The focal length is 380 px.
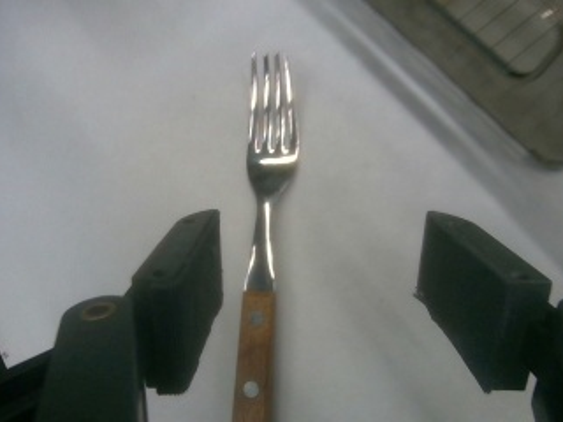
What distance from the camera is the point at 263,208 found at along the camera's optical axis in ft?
0.573

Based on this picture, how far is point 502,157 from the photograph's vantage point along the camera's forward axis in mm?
164

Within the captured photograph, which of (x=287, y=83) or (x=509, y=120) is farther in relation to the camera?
(x=287, y=83)

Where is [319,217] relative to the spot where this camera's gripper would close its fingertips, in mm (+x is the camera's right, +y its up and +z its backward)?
(7, 4, -58)

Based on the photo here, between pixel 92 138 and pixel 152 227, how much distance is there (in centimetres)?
6.0

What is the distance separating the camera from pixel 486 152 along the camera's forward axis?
166 mm

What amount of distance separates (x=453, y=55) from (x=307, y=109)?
2.62 inches

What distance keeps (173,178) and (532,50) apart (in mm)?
152

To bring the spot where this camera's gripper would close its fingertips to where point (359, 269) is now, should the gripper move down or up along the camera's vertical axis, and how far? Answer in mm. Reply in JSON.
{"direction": "down", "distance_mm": 19}

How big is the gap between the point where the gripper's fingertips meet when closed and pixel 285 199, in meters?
0.064

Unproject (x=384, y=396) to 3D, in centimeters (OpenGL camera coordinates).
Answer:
(4.1, -7.4, -15.1)

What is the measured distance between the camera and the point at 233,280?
6.69 inches

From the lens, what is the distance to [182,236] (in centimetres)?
8.5

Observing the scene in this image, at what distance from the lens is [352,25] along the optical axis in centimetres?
18.8

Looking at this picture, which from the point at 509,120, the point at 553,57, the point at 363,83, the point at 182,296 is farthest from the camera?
the point at 363,83

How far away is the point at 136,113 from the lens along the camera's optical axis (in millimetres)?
196

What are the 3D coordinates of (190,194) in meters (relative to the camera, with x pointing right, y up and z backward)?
(-0.043, 0.008, -0.181)

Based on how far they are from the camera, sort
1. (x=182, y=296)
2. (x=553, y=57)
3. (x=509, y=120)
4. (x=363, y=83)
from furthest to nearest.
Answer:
(x=363, y=83), (x=509, y=120), (x=553, y=57), (x=182, y=296)

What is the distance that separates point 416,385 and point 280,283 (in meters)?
0.068

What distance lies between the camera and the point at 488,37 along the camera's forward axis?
136mm

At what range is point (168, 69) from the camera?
7.83 inches

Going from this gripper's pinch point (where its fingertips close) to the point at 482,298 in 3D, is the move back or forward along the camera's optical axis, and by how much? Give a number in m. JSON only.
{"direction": "back", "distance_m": 0.038}

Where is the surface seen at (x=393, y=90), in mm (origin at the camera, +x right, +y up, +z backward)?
(52, 56, -178)

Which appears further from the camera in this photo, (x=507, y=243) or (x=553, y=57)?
(x=507, y=243)

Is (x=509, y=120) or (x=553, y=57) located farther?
(x=509, y=120)

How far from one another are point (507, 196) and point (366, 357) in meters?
0.090

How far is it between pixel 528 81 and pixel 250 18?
0.439 feet
